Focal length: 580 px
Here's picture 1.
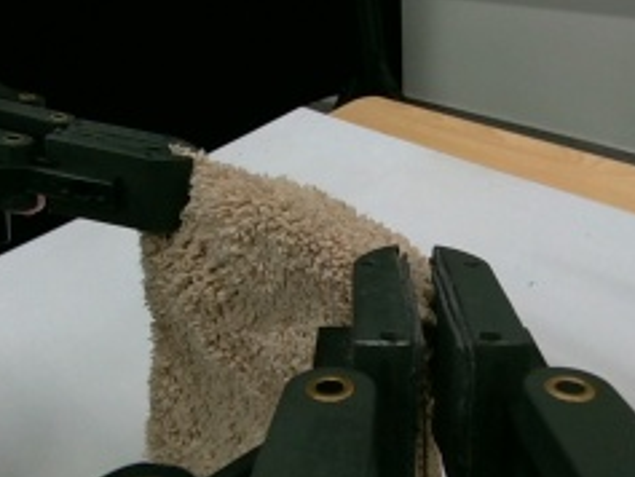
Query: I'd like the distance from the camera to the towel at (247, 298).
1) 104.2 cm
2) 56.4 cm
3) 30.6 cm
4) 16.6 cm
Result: 4)
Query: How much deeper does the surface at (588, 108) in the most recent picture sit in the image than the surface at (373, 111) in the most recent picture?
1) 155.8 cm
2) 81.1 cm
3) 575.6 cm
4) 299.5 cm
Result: 2)
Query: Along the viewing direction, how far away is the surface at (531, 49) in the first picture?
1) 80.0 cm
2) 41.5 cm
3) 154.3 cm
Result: 3)
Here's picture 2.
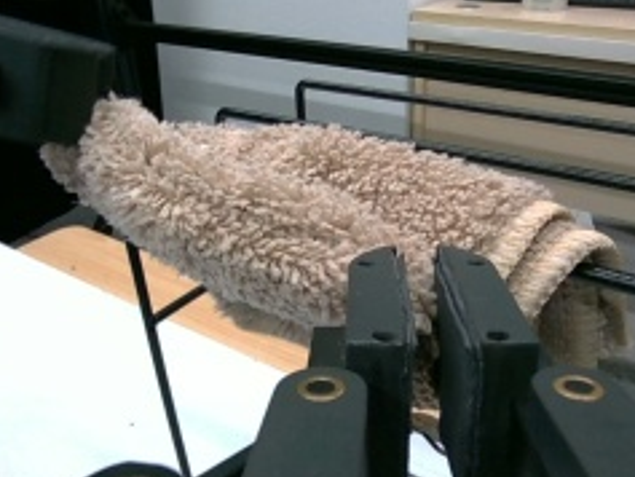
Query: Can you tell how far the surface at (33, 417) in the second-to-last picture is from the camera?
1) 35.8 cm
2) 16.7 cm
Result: 1)
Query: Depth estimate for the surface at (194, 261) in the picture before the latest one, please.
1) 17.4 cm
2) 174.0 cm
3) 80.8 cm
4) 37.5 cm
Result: 1)
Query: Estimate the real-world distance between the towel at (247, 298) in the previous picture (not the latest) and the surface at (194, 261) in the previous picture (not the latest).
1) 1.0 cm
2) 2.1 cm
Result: 2)
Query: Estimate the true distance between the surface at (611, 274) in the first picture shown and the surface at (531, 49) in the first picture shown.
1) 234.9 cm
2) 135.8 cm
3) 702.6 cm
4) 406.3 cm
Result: 2)
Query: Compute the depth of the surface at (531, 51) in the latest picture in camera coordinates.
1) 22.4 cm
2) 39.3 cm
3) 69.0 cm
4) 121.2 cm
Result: 4)
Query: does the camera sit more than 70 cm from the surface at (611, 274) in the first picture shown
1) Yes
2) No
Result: 2)
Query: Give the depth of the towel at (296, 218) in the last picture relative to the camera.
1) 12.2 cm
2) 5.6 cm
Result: 1)
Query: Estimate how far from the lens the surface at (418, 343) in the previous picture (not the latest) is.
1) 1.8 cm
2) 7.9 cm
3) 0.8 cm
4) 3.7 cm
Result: 2)
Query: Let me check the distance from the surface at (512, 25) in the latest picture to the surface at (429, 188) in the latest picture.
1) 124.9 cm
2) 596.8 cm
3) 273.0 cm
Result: 1)
